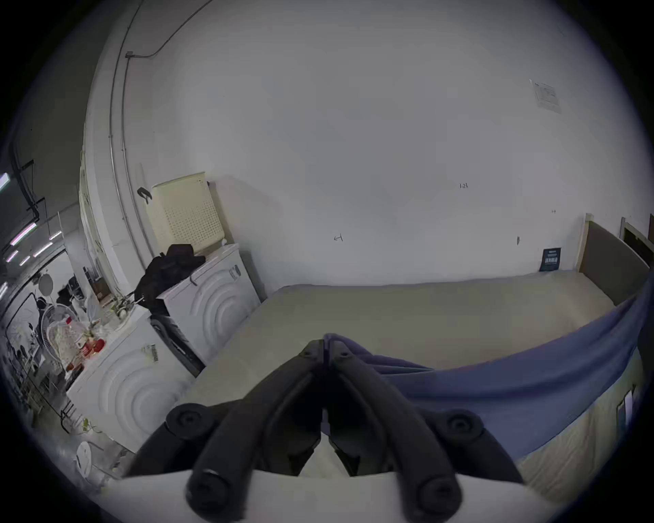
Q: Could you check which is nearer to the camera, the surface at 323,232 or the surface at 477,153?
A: the surface at 477,153
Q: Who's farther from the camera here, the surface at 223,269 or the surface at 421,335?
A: the surface at 223,269
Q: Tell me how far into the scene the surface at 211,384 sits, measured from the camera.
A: about 56.3 cm
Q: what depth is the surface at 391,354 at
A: about 57.5 cm
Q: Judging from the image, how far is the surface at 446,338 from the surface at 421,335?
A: about 9.5 cm
